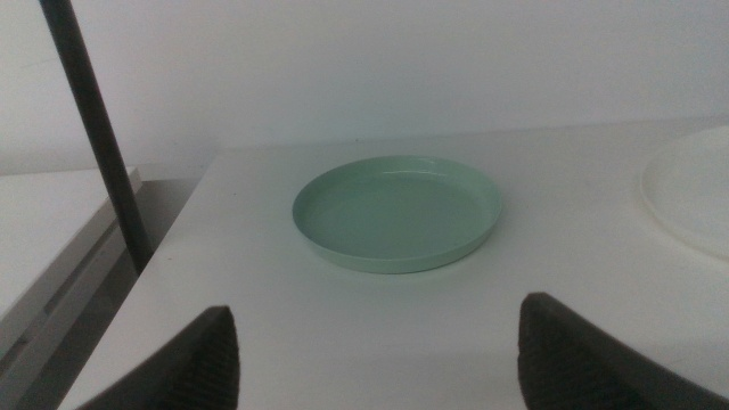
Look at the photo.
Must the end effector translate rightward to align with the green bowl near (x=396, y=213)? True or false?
True.
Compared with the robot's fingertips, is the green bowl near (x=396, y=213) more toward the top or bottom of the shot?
Top.
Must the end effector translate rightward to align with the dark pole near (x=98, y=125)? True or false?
False.
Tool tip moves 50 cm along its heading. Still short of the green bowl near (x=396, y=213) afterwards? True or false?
False.
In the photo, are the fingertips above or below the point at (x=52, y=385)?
Above.
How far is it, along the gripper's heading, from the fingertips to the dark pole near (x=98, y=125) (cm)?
Approximately 29.2 cm.
